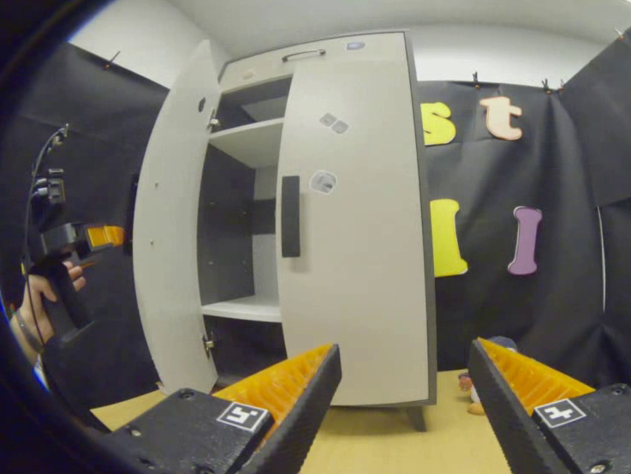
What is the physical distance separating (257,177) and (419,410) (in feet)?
2.811

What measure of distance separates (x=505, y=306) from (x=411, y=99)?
2.998 feet

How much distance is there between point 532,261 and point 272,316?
94.1 cm

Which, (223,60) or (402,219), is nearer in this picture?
(402,219)

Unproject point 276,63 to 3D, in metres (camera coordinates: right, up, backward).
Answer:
(-0.138, 0.490, -0.569)

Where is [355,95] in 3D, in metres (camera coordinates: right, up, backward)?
(0.062, 0.326, -0.490)

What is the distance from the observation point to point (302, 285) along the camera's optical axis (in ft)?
1.563

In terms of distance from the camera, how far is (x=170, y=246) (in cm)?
50.5

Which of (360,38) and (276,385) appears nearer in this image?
(276,385)

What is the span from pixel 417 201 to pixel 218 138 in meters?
0.492

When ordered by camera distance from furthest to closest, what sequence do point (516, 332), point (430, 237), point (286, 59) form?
point (516, 332) > point (286, 59) > point (430, 237)

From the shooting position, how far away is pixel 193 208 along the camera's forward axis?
1.913 ft

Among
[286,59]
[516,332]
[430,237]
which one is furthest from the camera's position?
[516,332]

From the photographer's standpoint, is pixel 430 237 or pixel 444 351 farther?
pixel 444 351

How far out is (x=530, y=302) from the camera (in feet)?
2.633

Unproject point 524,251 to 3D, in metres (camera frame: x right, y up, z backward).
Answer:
(0.771, -0.064, -0.809)

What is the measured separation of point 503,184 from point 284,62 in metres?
0.897

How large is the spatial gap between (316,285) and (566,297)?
103.3 centimetres

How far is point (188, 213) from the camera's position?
0.567 m

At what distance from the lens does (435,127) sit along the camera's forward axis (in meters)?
0.962

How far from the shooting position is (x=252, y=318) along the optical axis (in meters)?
0.552

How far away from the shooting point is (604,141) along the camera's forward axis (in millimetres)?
547

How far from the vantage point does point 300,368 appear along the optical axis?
12.3 centimetres
